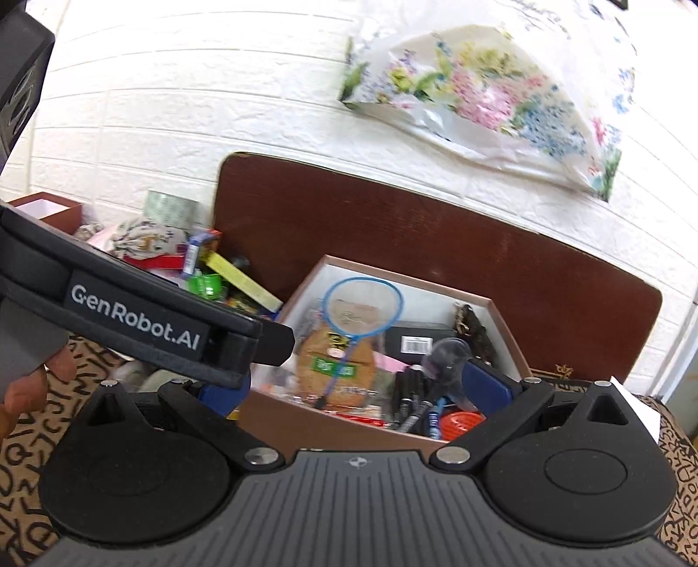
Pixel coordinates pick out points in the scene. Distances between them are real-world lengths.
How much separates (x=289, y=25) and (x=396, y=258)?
41.9 centimetres

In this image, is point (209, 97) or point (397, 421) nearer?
point (397, 421)

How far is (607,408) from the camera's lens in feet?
0.224

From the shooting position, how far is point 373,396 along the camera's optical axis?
0.276 metres

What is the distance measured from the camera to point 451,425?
0.990 ft

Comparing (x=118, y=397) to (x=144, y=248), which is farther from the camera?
(x=144, y=248)

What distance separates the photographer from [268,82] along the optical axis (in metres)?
0.429

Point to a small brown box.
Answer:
[44, 210]

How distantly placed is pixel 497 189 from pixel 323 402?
1.323 ft

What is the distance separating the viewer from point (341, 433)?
20.9 cm

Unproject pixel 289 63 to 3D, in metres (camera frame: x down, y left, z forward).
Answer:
(-0.342, 0.105, 0.416)

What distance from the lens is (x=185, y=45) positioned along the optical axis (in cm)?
40.2

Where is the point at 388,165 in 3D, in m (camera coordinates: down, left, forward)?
(-0.175, -0.046, 0.465)

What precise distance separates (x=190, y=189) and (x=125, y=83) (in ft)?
0.959

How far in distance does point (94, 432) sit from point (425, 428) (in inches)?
11.18

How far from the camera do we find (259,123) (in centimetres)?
45.3

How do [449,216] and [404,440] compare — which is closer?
[404,440]

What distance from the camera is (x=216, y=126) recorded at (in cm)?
45.6
